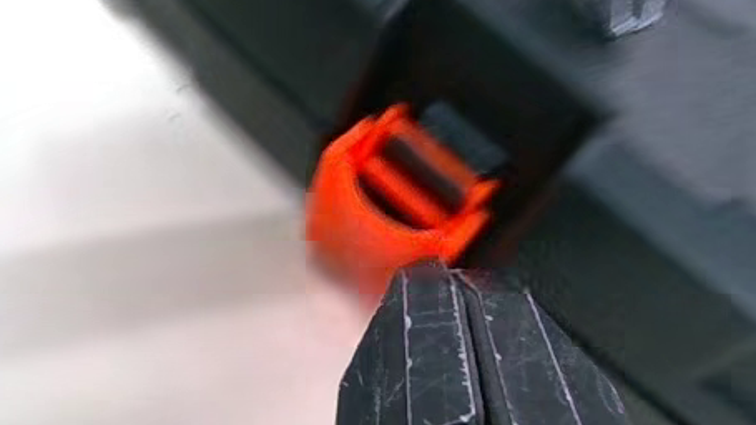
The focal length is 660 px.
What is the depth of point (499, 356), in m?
0.073
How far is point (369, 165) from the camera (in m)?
0.121
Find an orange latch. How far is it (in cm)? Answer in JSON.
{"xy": [396, 201], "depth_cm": 12.3}
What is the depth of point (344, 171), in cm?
11.8
